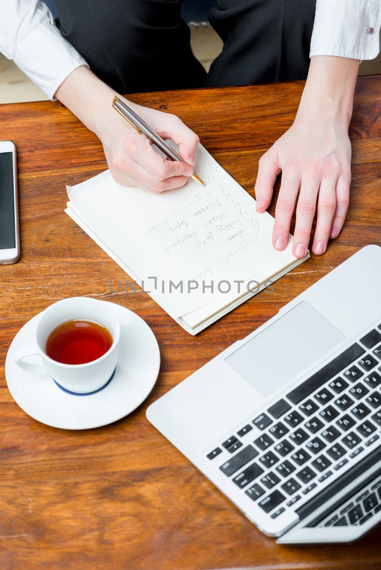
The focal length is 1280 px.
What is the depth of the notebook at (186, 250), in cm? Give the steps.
Edge pixels: (103, 172), (236, 307)
True size ≈ 20.7 cm
Apparent size = √((236 - 103)² + (307 - 172)²) = 190 px
Depth = focal length · true size / apparent size = 1280 · 20.7 / 190 = 139.5 cm
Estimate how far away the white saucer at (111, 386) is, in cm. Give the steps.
Edge pixels: (4, 365), (160, 365)
True size ≈ 15.7 cm
Apparent size = 160 - 4 = 156 px
Depth = focal length · true size / apparent size = 1280 · 15.7 / 156 = 128.8 cm
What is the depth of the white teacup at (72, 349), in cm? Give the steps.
Edge pixels: (101, 300), (57, 385)
True size ≈ 9.5 cm
Apparent size = √((101 - 57)² + (385 - 300)²) = 96 px
Depth = focal length · true size / apparent size = 1280 · 9.5 / 96 = 126.7 cm
